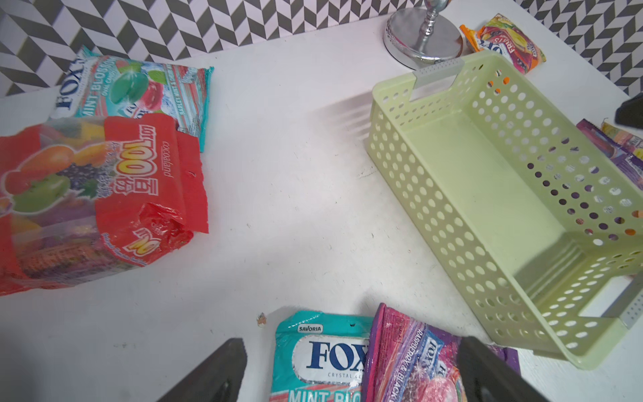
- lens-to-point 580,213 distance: 283 millimetres.
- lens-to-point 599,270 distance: 249 millimetres.
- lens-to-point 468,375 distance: 78 millimetres.
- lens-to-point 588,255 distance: 285 millimetres.
